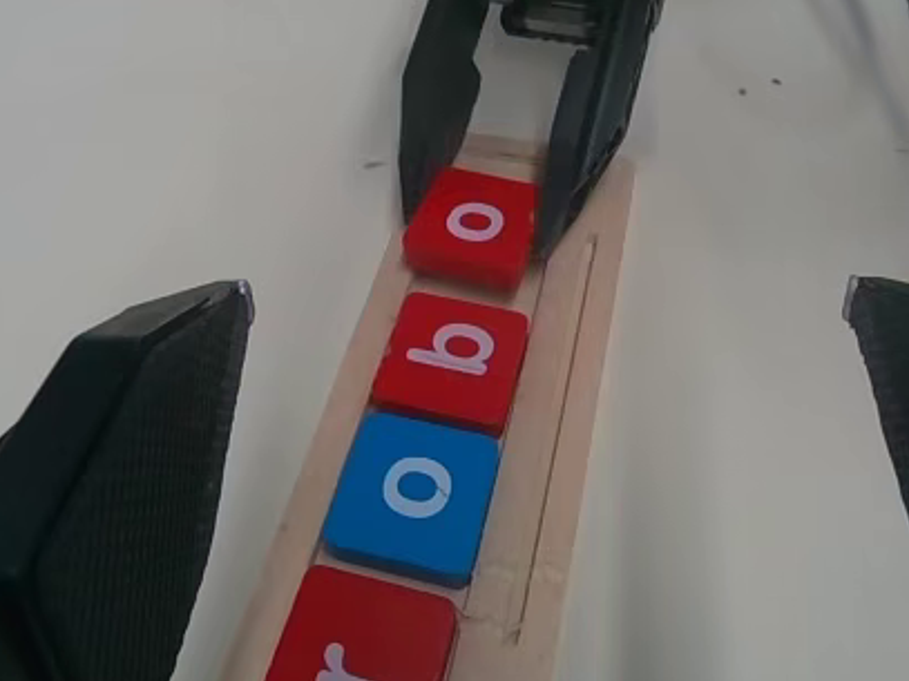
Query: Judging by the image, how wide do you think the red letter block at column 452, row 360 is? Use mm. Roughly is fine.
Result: 30 millimeters
